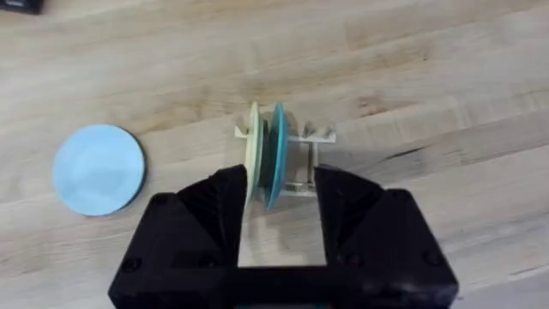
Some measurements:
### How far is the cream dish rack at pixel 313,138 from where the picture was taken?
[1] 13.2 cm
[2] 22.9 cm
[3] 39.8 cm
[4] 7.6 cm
[3] 39.8 cm

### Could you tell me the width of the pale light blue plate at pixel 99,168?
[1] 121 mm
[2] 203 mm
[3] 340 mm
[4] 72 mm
[1] 121 mm

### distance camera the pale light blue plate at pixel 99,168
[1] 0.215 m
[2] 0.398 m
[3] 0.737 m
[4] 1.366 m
[2] 0.398 m

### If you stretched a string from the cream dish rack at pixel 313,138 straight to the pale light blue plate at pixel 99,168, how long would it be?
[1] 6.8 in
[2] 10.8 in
[2] 10.8 in

